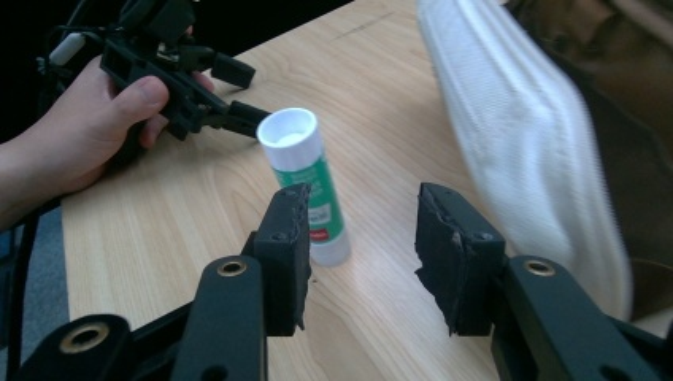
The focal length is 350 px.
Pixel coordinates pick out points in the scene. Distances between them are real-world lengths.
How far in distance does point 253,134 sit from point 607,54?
23.2cm

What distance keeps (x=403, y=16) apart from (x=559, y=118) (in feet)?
1.147

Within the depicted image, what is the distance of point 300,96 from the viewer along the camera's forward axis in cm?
33.3

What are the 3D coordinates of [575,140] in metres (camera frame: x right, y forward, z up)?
(0.072, 0.103, 0.015)

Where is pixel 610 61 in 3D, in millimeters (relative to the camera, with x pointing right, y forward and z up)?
(131, 163, 62)

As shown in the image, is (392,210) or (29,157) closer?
(392,210)

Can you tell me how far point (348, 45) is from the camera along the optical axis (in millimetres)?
384

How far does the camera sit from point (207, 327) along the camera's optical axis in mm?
53

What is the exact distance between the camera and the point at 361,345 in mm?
172

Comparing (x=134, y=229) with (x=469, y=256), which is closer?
(x=469, y=256)

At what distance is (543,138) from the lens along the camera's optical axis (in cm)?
10.9

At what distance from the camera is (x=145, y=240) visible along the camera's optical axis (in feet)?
0.814

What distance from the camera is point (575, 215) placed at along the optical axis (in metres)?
0.106

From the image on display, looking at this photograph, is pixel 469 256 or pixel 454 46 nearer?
pixel 469 256

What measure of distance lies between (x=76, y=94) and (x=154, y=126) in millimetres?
57

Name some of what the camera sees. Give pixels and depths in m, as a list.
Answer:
- glue stick [305,170]: 0.146 m

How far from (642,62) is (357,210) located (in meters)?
0.159

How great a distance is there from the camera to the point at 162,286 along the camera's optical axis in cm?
21.8
